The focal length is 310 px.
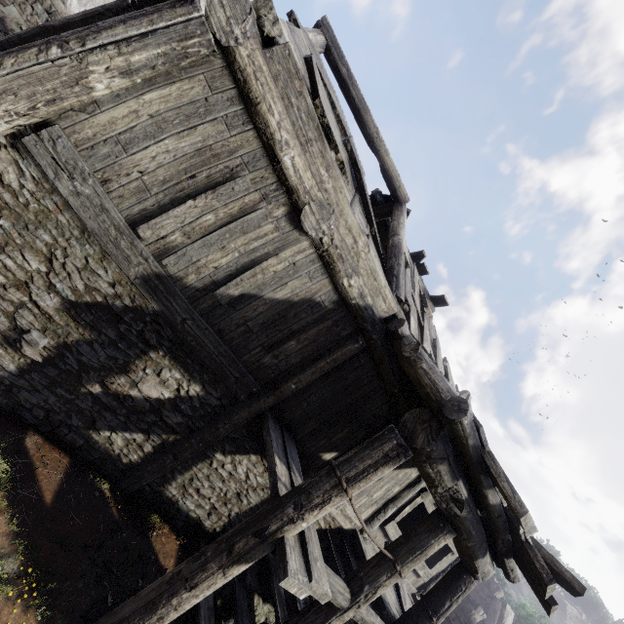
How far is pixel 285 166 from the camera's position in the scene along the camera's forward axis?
4.27 m

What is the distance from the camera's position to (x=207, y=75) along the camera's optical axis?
3.76 metres

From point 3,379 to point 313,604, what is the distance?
5483mm

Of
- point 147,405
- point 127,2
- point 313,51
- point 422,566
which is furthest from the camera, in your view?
point 422,566

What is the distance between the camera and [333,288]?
5293 millimetres

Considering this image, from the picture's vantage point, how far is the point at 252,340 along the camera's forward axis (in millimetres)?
5129

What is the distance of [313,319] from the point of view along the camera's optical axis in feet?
17.5

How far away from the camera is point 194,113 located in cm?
384

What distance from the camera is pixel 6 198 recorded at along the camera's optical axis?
11.5ft

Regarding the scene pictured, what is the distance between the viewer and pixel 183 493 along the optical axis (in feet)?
18.6

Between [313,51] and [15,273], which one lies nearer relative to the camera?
[15,273]

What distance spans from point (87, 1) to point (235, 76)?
47.4 meters

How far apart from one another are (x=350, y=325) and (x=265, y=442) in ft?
7.90

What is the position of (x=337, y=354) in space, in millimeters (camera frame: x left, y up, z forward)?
(-465, -764, 5617)

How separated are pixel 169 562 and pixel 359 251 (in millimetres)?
6211

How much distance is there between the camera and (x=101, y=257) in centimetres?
399

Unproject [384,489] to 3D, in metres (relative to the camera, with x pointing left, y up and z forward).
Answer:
(-1.77, -4.33, 7.60)

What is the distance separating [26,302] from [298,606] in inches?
257

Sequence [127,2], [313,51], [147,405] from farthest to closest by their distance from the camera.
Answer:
[127,2]
[313,51]
[147,405]

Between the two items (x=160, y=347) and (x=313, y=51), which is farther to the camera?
(x=313, y=51)

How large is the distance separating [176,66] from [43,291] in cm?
317

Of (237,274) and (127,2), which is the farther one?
(127,2)

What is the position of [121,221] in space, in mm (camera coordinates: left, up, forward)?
(2384, 1128, 3902)
